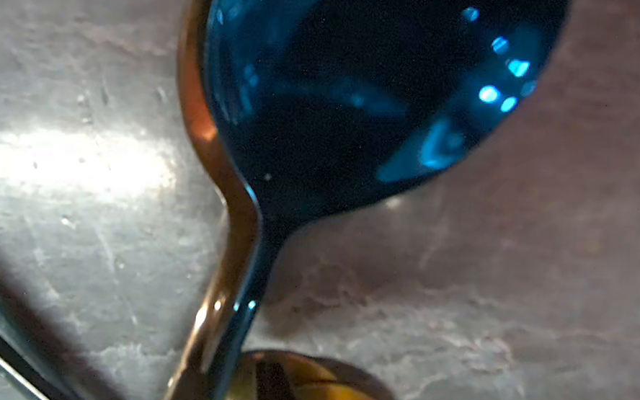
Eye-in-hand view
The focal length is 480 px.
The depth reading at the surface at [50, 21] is 6.7 cm.
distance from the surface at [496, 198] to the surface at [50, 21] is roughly 7.9 cm
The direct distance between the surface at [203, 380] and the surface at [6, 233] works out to 4.7 cm.
